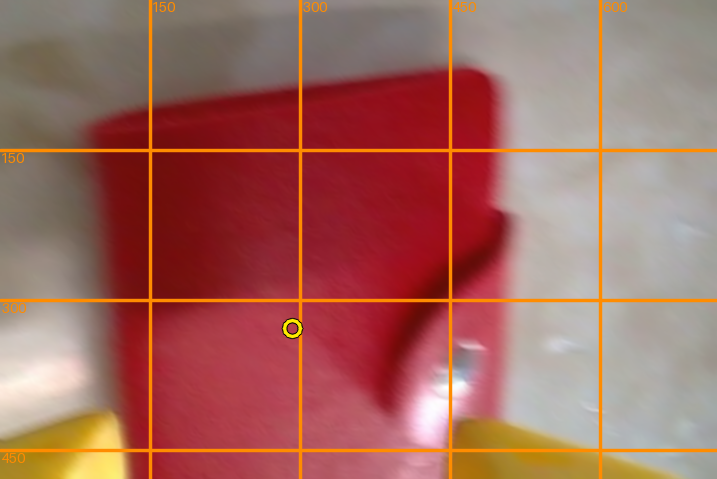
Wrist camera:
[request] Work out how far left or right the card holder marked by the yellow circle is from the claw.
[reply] right by 1mm
